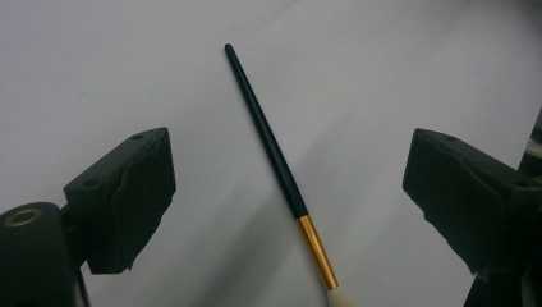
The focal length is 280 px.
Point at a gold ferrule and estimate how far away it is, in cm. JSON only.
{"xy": [307, 229], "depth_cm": 13.8}
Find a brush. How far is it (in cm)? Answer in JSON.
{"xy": [327, 278], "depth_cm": 13.2}
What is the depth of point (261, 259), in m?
0.132
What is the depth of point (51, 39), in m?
0.152
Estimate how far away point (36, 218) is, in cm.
6.1
